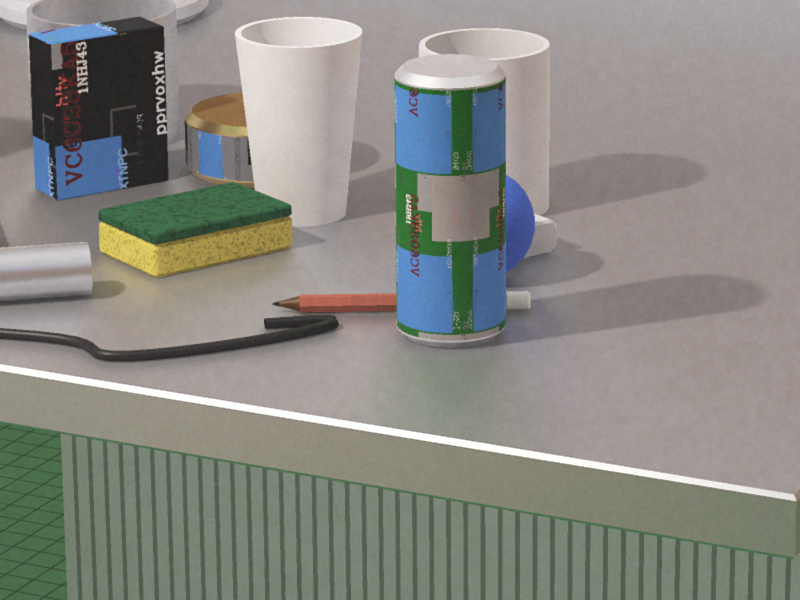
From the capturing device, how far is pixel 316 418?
163.2cm

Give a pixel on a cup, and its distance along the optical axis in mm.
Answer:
(301, 111), 1886 mm

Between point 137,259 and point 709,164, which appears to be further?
point 709,164

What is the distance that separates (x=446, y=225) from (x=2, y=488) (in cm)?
212.6

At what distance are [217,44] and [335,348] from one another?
0.607 m

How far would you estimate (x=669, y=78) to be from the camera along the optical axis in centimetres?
220.1

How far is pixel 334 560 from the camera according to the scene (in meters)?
3.111

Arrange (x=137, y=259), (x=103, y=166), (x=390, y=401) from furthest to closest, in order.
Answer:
(x=103, y=166), (x=137, y=259), (x=390, y=401)

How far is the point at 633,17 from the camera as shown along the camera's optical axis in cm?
235.1

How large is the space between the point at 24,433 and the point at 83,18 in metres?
1.856

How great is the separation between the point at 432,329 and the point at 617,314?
0.346 feet

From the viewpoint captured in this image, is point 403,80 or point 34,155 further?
point 34,155

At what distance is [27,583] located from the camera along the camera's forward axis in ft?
11.546

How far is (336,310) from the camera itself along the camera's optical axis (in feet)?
5.816

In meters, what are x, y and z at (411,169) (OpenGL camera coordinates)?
(0.005, 0.062, -1.697)

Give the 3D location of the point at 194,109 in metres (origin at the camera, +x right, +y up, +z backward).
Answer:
(-0.115, 0.107, -2.008)

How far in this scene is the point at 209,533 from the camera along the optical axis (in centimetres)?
316.3

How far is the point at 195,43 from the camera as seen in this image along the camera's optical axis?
2296mm
